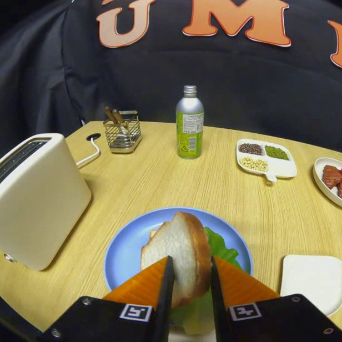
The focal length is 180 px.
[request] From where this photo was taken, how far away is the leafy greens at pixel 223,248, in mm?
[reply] approximately 227 mm
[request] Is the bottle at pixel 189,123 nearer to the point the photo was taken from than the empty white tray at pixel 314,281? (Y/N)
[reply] N
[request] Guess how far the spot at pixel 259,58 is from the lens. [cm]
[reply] approximately 43.8 cm
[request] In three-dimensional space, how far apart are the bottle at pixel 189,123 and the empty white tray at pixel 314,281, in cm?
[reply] approximately 42.7 cm
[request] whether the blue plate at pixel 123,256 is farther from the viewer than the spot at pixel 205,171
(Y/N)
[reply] N
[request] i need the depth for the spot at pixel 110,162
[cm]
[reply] approximately 46.2 cm
